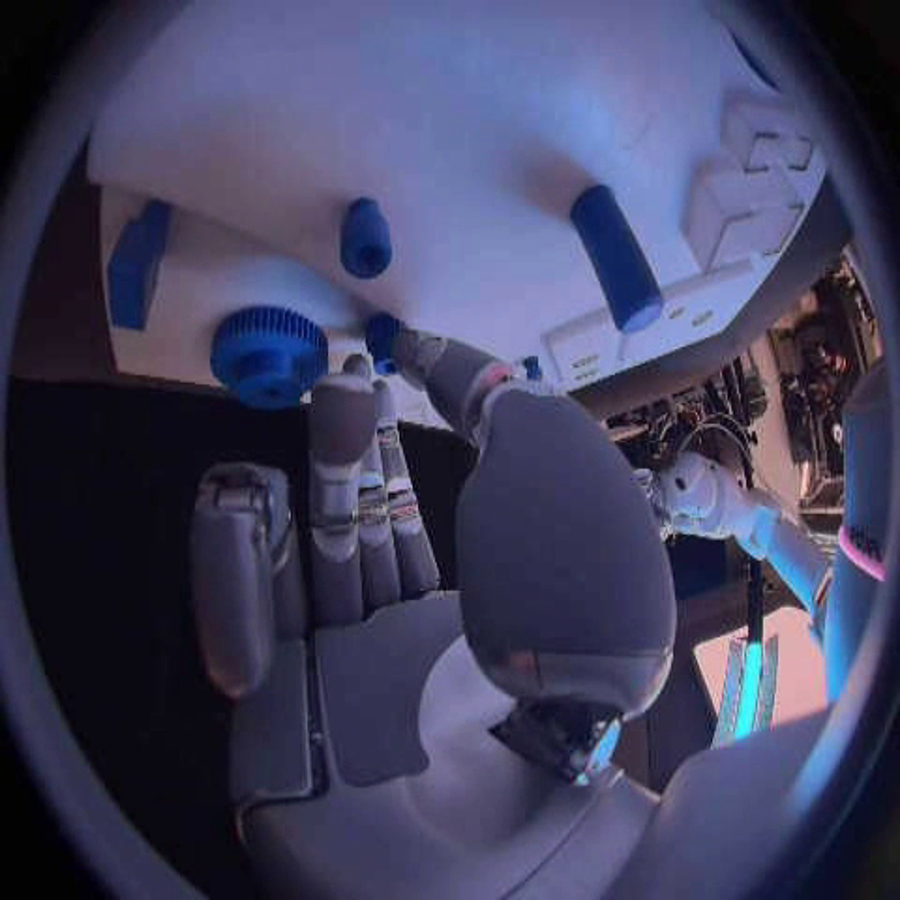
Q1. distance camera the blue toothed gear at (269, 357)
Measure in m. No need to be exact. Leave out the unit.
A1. 0.10

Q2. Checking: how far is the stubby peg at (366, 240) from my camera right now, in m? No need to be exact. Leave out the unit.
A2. 0.05

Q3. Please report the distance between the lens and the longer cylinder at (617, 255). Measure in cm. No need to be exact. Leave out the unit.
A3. 5

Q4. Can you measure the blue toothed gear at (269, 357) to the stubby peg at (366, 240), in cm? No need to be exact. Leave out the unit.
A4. 8

